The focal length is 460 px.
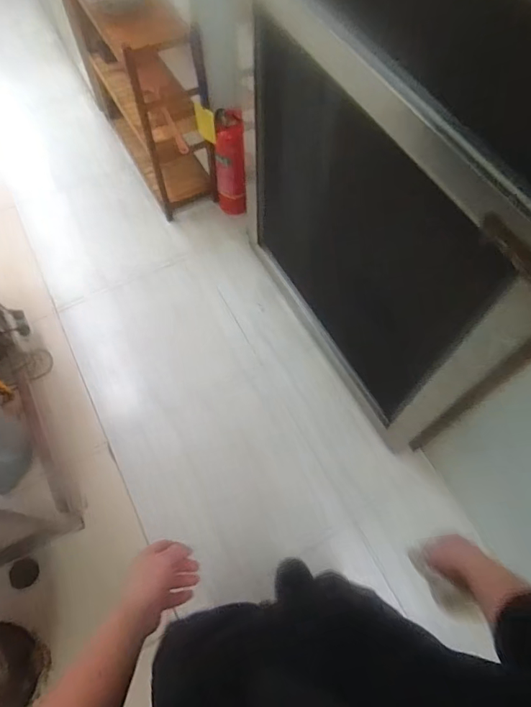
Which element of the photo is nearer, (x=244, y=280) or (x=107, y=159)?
(x=244, y=280)

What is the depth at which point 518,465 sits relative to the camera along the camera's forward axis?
1.21 m

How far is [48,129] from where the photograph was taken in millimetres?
2282

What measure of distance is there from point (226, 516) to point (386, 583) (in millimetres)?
533

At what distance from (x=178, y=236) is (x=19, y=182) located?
859mm

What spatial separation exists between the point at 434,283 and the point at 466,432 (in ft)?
1.56

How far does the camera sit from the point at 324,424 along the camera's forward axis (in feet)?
5.22

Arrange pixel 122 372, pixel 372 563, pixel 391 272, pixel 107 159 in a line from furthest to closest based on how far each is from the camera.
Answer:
pixel 107 159, pixel 122 372, pixel 372 563, pixel 391 272

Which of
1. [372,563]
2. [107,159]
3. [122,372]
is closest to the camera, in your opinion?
[372,563]

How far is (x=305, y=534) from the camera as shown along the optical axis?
57.88 inches

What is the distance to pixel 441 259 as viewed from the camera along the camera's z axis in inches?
42.94

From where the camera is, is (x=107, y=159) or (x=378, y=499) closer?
(x=378, y=499)

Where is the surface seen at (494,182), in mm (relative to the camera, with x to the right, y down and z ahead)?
(365, -274, 729)

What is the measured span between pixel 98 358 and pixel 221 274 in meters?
0.58

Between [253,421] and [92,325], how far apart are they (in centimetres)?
73.8

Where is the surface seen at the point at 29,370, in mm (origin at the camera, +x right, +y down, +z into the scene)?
(-833, 60, 1618)

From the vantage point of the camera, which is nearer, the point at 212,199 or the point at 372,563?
the point at 372,563

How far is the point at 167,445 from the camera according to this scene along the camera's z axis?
155.0cm

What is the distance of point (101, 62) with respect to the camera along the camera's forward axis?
1764 millimetres

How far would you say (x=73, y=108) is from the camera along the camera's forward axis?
226.5 centimetres

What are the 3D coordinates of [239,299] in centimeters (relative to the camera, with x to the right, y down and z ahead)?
(-10.3, -21.1, 180.2)

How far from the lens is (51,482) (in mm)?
1487

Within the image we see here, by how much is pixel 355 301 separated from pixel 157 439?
2.661 ft
